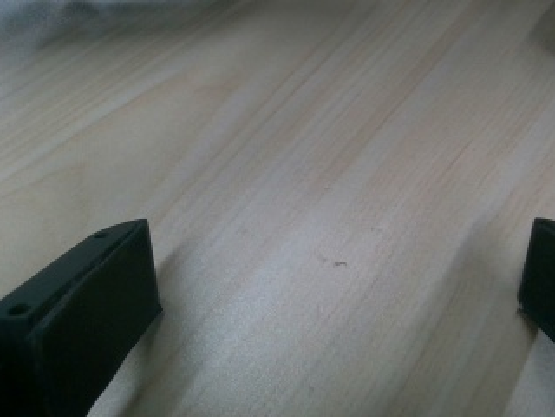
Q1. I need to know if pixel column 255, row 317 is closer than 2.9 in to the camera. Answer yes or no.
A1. No

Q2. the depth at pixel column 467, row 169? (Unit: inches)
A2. 4.5 in

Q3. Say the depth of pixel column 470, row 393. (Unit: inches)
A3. 3.4 in

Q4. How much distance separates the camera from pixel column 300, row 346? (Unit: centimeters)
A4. 9.3 cm

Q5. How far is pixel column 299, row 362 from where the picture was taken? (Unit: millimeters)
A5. 92 mm

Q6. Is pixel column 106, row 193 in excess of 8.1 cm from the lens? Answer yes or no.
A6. Yes

